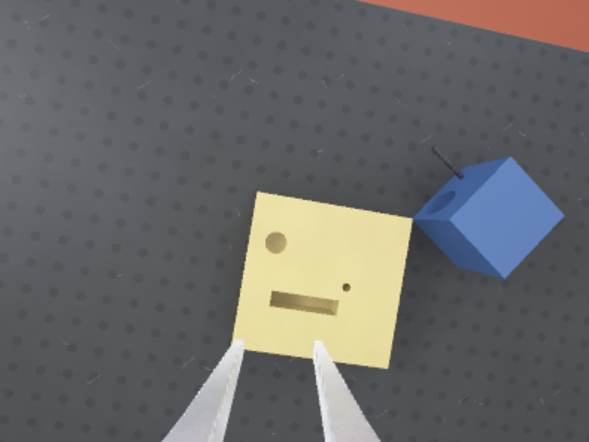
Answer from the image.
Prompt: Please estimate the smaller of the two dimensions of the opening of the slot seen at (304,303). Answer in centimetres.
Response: 1.4 centimetres.

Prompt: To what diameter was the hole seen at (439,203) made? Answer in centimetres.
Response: 3.2 centimetres.

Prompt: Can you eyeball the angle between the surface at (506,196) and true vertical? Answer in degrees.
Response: 90°.

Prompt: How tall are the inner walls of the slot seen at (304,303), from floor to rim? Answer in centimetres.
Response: 2.1 centimetres.

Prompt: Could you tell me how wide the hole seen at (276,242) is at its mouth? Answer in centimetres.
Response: 2.0 centimetres.

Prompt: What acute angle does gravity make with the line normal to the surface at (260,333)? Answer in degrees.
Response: 0°.

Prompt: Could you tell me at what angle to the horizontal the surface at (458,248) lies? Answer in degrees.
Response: 90°.

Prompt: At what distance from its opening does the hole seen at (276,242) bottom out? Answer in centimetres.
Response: 0.9 centimetres.

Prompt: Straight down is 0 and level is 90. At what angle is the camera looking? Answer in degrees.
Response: 7°.

